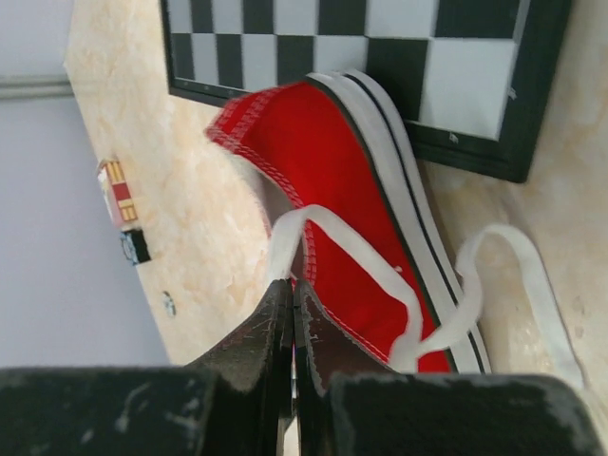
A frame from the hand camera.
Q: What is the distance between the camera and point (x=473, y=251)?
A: Approx. 8.1 inches.
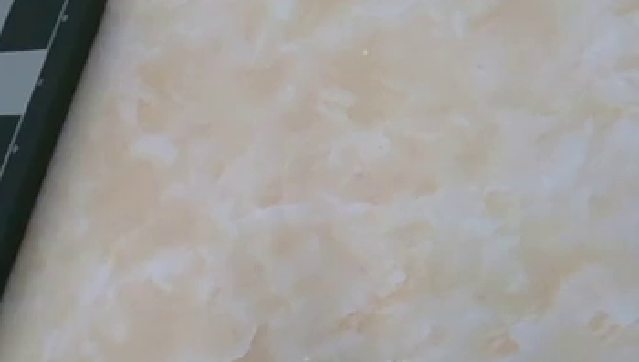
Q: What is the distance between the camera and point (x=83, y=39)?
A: Approx. 14.4 inches.
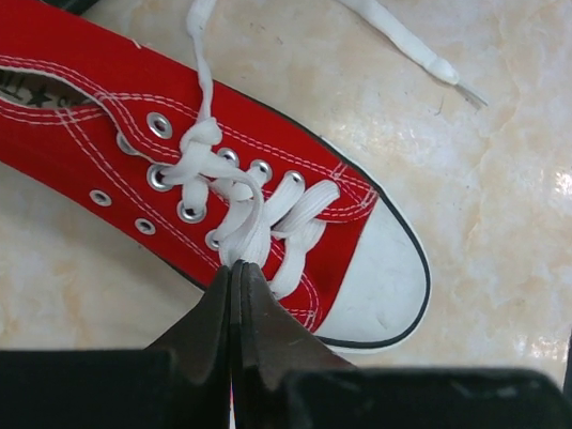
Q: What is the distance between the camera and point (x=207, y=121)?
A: Approx. 5.9 inches.
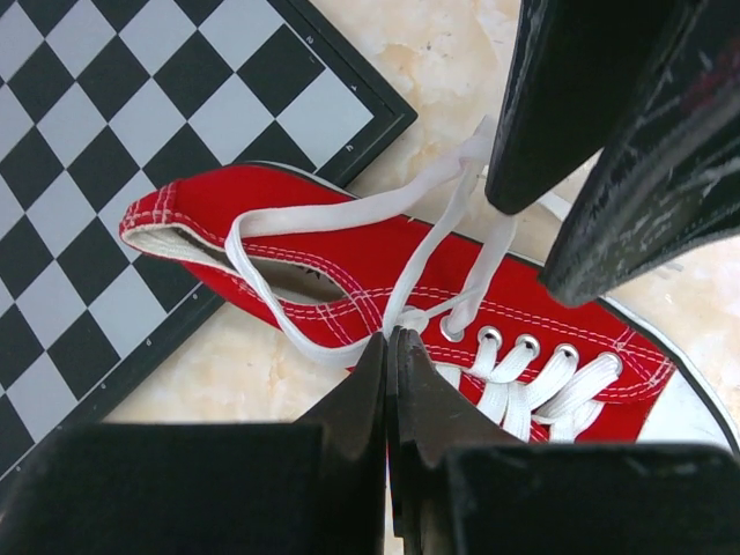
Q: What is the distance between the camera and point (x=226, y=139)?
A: Approx. 10.1 inches.
